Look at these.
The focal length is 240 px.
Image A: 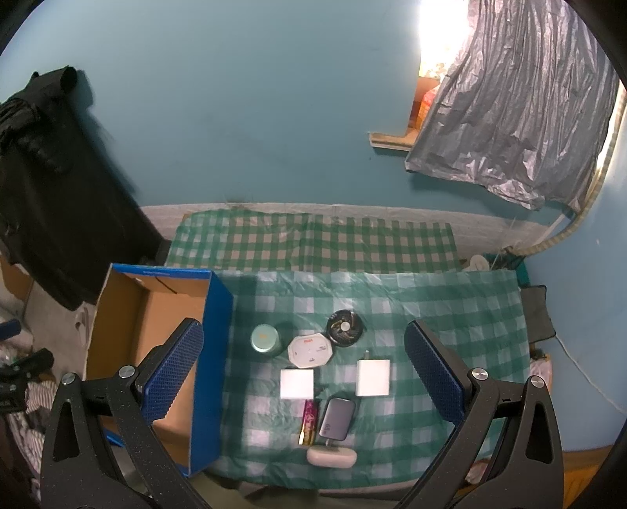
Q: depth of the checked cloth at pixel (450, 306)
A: 39.1 centimetres
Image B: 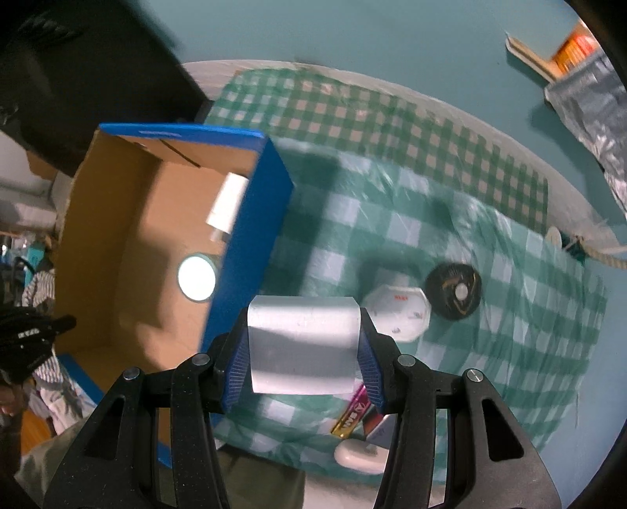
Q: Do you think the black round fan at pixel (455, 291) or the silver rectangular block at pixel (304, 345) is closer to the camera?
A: The silver rectangular block
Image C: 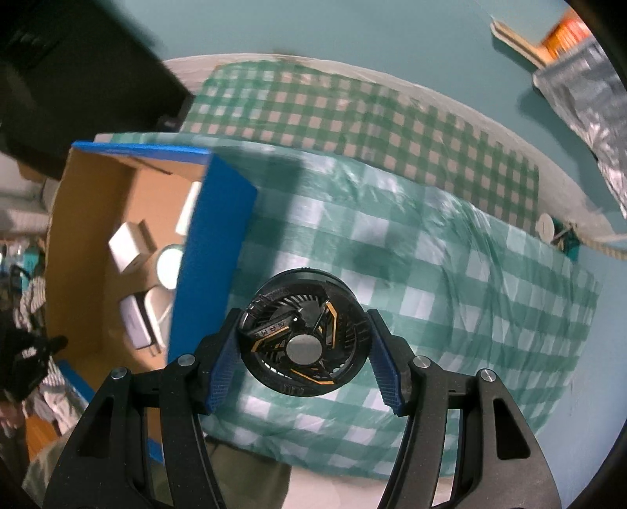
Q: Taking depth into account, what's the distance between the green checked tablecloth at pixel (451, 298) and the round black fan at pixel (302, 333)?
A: 20.5 centimetres
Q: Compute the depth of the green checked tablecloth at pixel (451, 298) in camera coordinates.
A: 22.4 centimetres
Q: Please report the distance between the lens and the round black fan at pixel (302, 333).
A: 9.8 centimetres
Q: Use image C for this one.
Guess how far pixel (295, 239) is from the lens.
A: 24.4 centimetres
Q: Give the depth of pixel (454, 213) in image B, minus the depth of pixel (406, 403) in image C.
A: 16.3 centimetres
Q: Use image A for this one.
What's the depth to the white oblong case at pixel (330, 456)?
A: 25.2 centimetres
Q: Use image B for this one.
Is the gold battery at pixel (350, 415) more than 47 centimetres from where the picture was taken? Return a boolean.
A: False
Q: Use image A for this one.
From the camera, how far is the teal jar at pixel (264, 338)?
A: 32.8 centimetres
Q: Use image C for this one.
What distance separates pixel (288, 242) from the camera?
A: 24.5 centimetres
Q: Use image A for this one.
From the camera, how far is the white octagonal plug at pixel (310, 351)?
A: 35.5 centimetres
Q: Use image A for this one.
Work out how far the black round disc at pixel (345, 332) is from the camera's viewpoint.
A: 36.3 centimetres
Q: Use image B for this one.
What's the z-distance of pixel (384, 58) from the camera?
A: 44.5 centimetres
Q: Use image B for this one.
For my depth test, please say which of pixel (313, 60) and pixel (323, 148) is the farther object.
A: Pixel (313, 60)
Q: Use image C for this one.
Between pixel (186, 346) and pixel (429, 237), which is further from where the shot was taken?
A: Pixel (429, 237)
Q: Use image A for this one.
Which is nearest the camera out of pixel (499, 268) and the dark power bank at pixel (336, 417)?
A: The dark power bank at pixel (336, 417)
